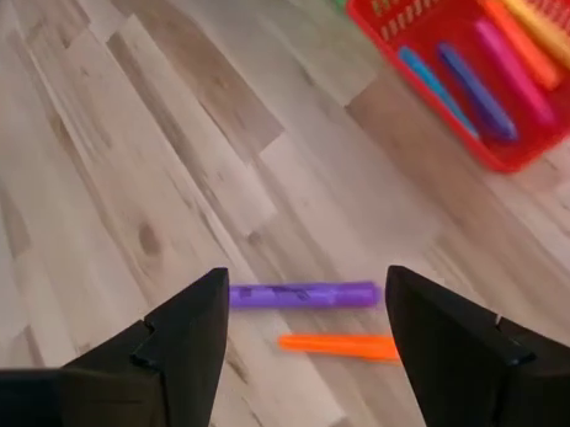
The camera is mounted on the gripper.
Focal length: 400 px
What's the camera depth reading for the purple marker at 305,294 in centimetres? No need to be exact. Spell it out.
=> Twenty-eight centimetres.
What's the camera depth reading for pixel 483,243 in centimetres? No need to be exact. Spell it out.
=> Twenty-six centimetres.
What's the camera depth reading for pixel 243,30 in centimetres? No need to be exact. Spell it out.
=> Thirty-six centimetres.
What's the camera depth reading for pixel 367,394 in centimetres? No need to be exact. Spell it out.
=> Twenty-six centimetres.
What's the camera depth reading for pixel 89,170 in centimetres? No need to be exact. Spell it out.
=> Thirty-nine centimetres.
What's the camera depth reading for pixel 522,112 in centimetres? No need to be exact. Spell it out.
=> Twenty-six centimetres.
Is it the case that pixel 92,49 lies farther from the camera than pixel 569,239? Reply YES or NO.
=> YES.
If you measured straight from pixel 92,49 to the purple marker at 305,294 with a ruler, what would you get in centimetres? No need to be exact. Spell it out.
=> Thirty-five centimetres.
